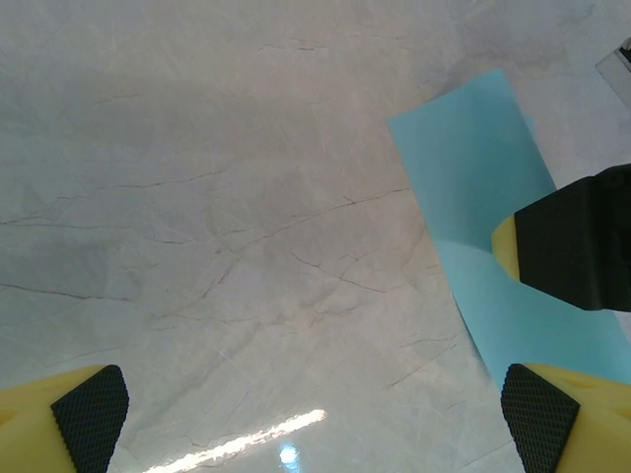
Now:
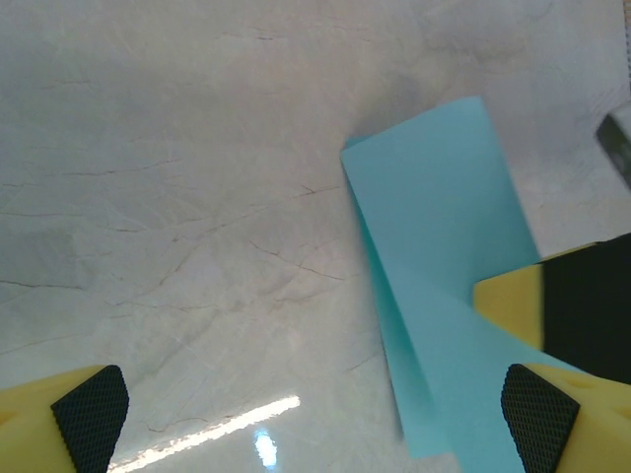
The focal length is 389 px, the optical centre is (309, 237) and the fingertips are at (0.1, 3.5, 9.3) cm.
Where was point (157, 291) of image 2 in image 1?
[200, 303]
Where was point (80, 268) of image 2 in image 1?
[127, 280]
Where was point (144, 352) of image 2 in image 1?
[188, 365]
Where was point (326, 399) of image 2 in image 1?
[367, 416]
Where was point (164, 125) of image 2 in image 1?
[208, 137]
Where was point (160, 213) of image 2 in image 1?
[204, 224]
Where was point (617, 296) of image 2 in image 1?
out of view
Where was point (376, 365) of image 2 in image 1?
[417, 381]
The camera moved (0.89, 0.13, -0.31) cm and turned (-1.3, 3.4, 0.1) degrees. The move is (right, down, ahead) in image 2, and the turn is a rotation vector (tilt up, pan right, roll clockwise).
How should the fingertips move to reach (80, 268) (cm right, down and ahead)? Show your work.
In image 1: (127, 280)
Lens distortion: small
Corrected for the turn = (127, 280) rotated by (1.3, -3.4, -0.1) degrees = (99, 273)
Parallax in x = 99 − 80 = 19 px
Pixels from centre = 99 − 309 = -210 px
Depth = (focal length × move right − pixels from centre × move ahead) / parallax = (389 × 0.89 − (-210) × (-0.31)) / 19 = (346.21 − 65.1) / 19 = 281.11 / 19 = 14.8 cm
Right of the camera = (x − centre x) × depth / focal length = (80 − 309) × 14.8 / 389 = -8.7 cm
Down from the camera = (y − centre y) × depth / focal length = (268 − 237) × 14.8 / 389 = 1.2 cm
Offset = (right, down, depth) − fingertips = (-8.7, 1.2, 14.8) − (0.1, 3.5, 9.3) = (-8.8, -2.3, 5.5) cm
Between the fingers? no
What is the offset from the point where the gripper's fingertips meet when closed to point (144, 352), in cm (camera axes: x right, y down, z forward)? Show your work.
In image 1: (188, 365)
Lens distortion: small
Corrected for the turn = (188, 365) rotated by (1.3, -3.4, -0.1) degrees = (163, 358)
Parallax in x = 163 − 144 = 19 px
Pixels from centre = 163 − 309 = -146 px
Depth = (focal length × move right − pixels from centre × move ahead) / parallax = (389 × 0.89 − (-146) × (-0.31)) / 19 = (346.21 − 45.26) / 19 = 300.95 / 19 = 15.8 cm
Right of the camera = (x − centre x) × depth / focal length = (144 − 309) × 15.8 / 389 = -6.7 cm
Down from the camera = (y − centre y) × depth / focal length = (352 − 237) × 15.8 / 389 = 4.7 cm
Offset = (right, down, depth) − fingertips = (-6.7, 4.7, 15.8) − (0.1, 3.5, 9.3) = (-6.8, 1.2, 6.5) cm
Between the fingers? no
